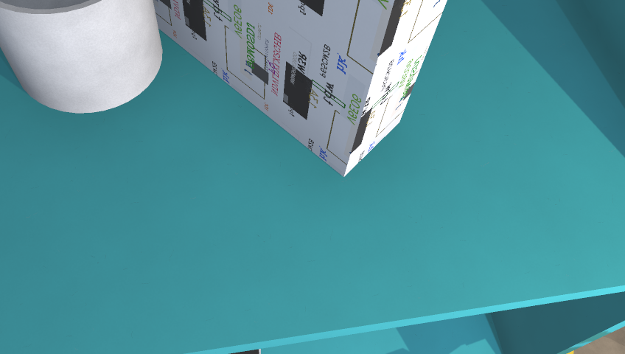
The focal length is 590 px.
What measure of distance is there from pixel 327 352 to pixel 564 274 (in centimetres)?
31.8

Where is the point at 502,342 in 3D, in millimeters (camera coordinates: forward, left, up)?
(593, -192, -168)

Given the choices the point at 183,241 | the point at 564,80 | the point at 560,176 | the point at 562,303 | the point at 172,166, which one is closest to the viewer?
the point at 183,241

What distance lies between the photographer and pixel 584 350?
60.55 inches

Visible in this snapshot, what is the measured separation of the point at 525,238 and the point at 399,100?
0.330 feet

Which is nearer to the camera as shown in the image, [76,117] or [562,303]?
[76,117]

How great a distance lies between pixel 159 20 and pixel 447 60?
7.12 inches

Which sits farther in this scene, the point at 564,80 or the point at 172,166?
the point at 564,80

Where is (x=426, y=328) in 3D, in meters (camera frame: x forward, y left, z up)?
(0.598, -0.116, -0.155)

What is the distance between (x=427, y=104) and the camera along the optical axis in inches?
13.95

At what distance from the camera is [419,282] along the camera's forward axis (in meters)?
0.298

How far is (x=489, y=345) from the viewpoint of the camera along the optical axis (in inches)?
23.43

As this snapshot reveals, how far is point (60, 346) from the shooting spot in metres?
0.267

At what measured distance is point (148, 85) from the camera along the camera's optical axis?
341 mm

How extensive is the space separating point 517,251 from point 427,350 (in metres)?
0.306

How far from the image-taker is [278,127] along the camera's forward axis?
1.103 feet

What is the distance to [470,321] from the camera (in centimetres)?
60.6

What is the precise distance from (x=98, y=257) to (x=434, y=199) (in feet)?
0.585

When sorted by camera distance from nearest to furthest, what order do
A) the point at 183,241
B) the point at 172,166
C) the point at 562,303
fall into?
the point at 183,241, the point at 172,166, the point at 562,303

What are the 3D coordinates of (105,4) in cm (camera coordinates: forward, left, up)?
(27.3, 9.7, 8.0)

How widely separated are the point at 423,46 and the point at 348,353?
0.382 meters

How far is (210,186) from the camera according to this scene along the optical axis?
1.029 feet

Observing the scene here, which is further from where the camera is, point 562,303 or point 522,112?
point 562,303
